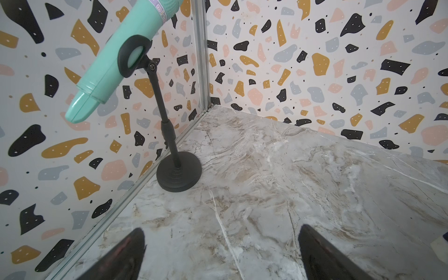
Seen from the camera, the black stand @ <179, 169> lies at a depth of 15 inches.
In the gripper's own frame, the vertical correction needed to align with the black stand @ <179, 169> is 5 inches down.
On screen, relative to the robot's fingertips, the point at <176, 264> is lower.
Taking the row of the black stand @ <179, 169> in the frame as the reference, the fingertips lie below it.
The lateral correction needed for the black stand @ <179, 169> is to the left.
